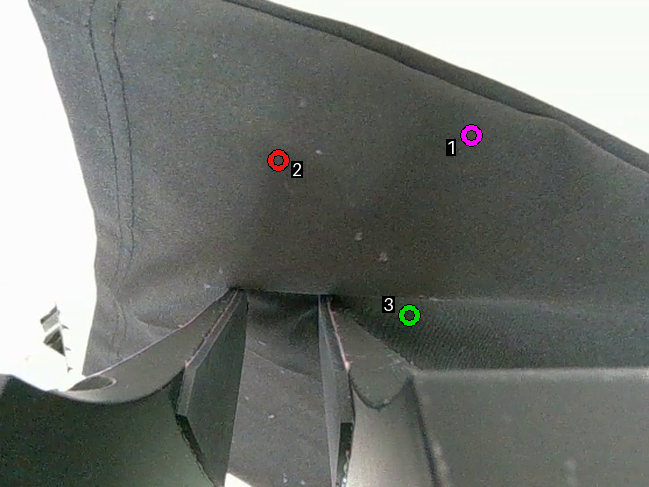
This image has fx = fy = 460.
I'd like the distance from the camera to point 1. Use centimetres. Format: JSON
{"estimate_cm": 12.4}

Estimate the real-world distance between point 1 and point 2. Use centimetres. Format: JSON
{"estimate_cm": 5.7}

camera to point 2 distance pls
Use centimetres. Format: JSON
{"estimate_cm": 14.5}

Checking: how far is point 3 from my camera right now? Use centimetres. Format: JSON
{"estimate_cm": 15.8}

